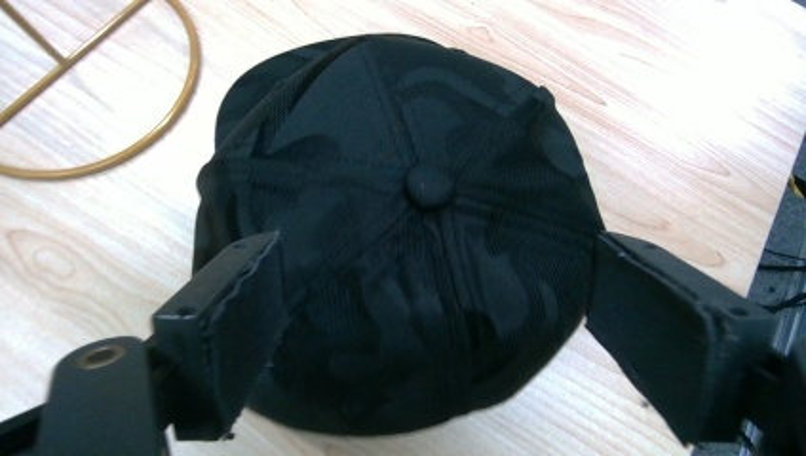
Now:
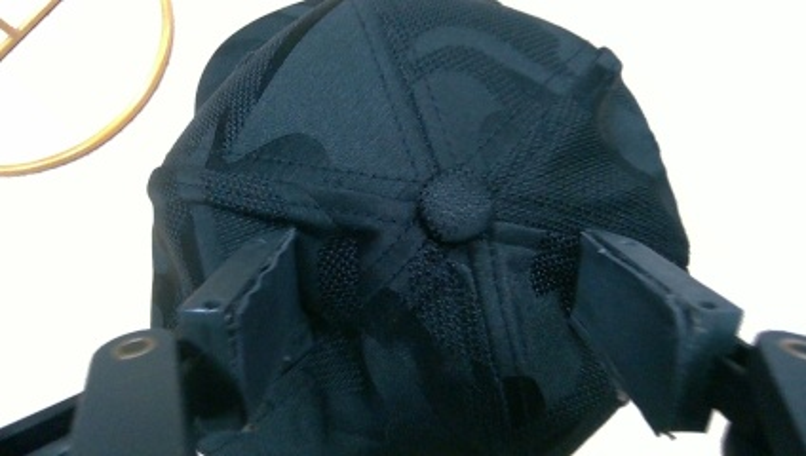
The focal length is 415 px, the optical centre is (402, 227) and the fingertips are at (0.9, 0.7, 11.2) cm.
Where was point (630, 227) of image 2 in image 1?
[555, 209]
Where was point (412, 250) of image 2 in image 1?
[399, 213]
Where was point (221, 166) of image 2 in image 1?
[261, 156]
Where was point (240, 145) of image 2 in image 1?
[276, 142]
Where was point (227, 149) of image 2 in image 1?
[266, 145]
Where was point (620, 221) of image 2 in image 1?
[547, 205]
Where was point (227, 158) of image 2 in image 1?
[266, 151]
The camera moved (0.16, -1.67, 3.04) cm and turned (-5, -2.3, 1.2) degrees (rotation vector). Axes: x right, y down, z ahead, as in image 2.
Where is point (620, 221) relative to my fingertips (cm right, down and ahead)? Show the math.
In image 1: (547, 205)
Lens distortion: small
Corrected for the turn = (547, 205) rotated by (5, 2.3, -1.2) degrees = (566, 165)
Shift in y = 165 - 221 = -56 px
Pixels from centre = 165 - 227 = -62 px
Depth = (focal length * move down - pixels from centre * move ahead) / shift = (415 * (-1.67) - (-62) * 3.04) / (-56) = (-693.05 - (-188.48)) / (-56) = -504.57 / (-56) = 9.0 cm
Right of the camera = (x - centre x) * depth / focal length = (620 - 402) * 9.0 / 415 = 4.7 cm
Down from the camera = (y - centre y) * depth / focal length = (221 - 227) * 9.0 / 415 = -0.1 cm
From the fingertips = (right, down, depth) - fingertips = (4.7, -0.1, 9.0) - (0.9, 0.7, 11.2) = (3.8, -0.8, -2.2) cm
If I closed now, would that point be between the fingertips? maybe
